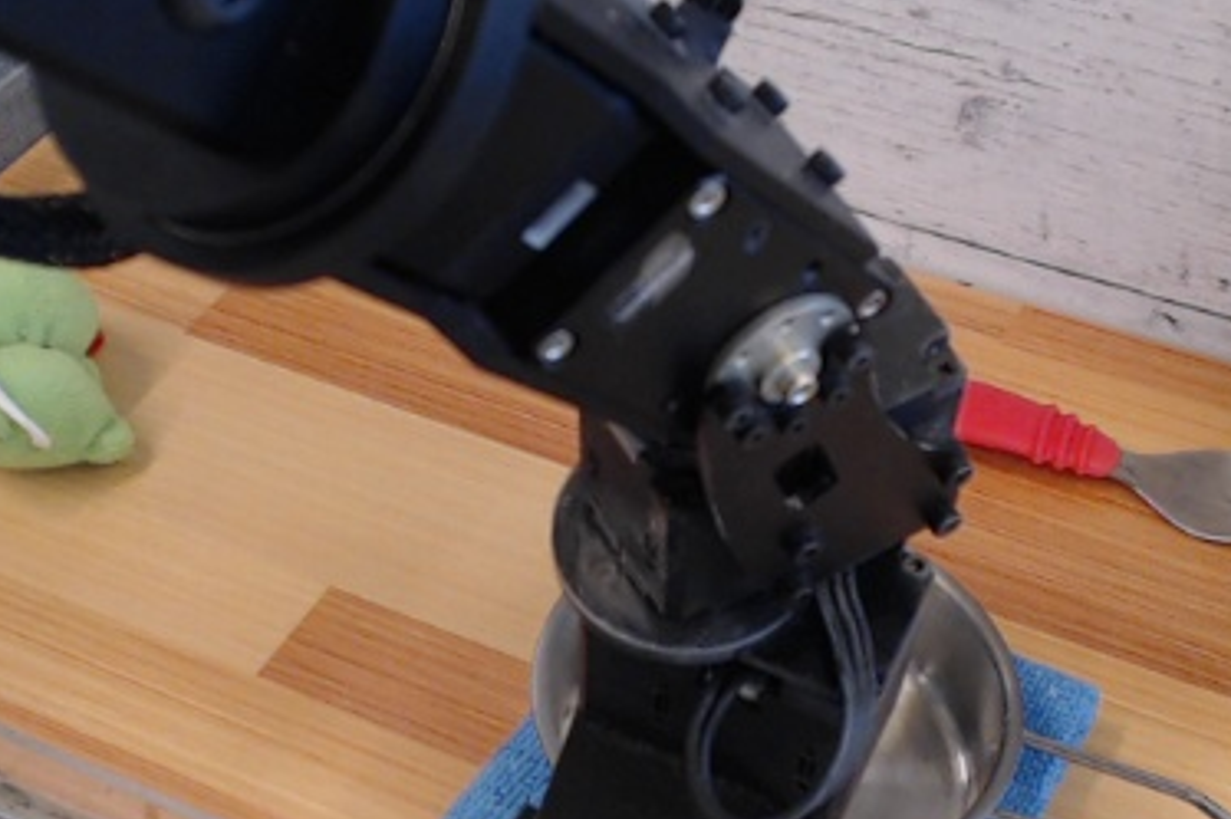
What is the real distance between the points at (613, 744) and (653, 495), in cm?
7.3
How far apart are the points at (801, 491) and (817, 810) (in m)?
0.071
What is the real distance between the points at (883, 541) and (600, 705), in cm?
6.6
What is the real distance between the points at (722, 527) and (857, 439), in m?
0.020
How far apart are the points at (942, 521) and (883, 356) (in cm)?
5.4
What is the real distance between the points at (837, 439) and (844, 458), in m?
0.006
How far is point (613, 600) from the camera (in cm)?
28.5
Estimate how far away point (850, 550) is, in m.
0.272
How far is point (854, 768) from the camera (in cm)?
30.1
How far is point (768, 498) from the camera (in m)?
0.246
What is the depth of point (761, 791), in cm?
31.8
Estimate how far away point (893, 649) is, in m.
0.285
